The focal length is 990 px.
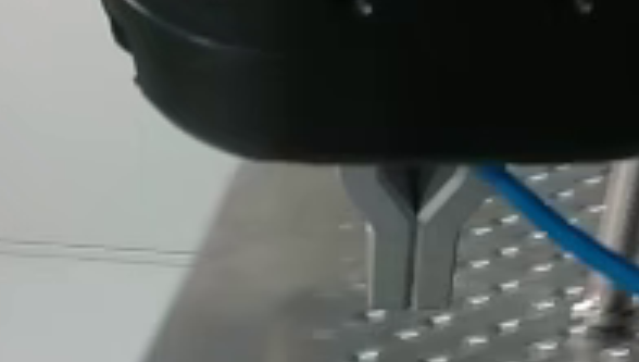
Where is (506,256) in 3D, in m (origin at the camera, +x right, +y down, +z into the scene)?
(0.063, 0.025, 0.328)

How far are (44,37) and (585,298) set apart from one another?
1150mm

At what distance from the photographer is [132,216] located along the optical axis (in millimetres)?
1448

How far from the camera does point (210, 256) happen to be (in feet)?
1.077

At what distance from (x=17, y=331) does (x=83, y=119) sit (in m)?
0.303

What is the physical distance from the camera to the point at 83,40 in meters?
1.323

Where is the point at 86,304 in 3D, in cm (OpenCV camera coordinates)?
(-32.8, 17.5, 139.2)

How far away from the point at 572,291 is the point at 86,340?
1.102 m

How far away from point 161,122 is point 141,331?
286 millimetres

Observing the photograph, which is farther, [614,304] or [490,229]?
[490,229]

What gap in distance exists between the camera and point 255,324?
295 millimetres

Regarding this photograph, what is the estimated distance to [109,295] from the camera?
4.630 ft

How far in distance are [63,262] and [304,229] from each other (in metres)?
1.211

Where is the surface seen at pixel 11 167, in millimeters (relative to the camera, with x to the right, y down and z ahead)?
(-443, -18, 1440)

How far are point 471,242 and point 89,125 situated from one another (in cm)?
111.9

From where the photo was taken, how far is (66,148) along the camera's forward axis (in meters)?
1.408

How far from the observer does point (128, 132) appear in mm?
1379

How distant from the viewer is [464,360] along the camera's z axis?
0.915ft

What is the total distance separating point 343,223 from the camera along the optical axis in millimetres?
344
